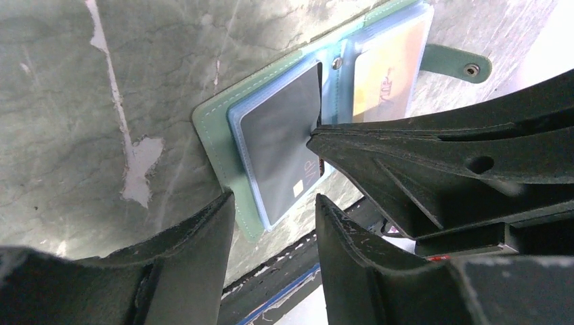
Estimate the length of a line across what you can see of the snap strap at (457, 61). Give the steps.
Physical size ≈ 1.8 cm
Endpoints: (453, 77), (460, 50)
Apparent size = √((460 − 453)² + (77 − 50)²) = 28 px
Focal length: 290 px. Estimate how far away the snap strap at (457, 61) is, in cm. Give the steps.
Depth = focal length × physical size ÷ apparent size = 290 × 1.8 ÷ 28 = 18.6 cm
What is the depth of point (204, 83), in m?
0.111
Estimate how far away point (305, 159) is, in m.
0.174
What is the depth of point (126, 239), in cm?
12.6
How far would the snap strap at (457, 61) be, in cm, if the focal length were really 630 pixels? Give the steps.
Depth = focal length × physical size ÷ apparent size = 630 × 1.8 ÷ 28 = 40.5 cm
